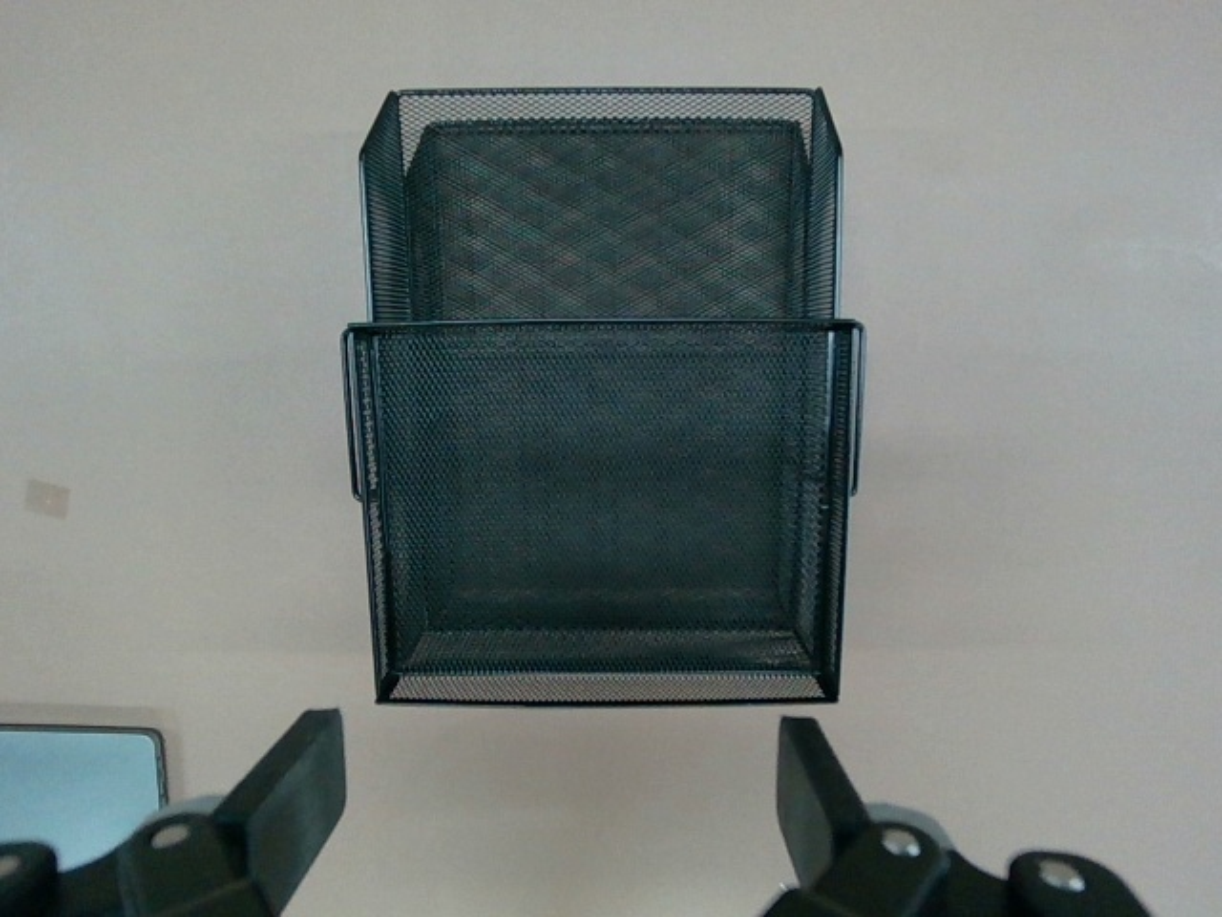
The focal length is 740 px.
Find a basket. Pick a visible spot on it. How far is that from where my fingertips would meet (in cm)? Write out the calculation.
Where the fingertips would meet: at (567, 730), depth ≈ 16.4 cm
Basket: at (604, 371), depth ≈ 51.0 cm
Forward = object depth - fingertip depth = 51.0 - 16.4 = 34.6 cm
Right of the fingertips ≈ 0.3 cm
Down from the fingertips ≈ -12.2 cm
Total distance = sqrt(forward^2 + right^2 + down^2) = sqrt(34.6^2 + 0.3^2 + (-12.2)^2) = 36.7 cm
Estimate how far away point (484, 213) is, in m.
0.495
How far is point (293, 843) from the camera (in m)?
0.125
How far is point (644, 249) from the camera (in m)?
0.498
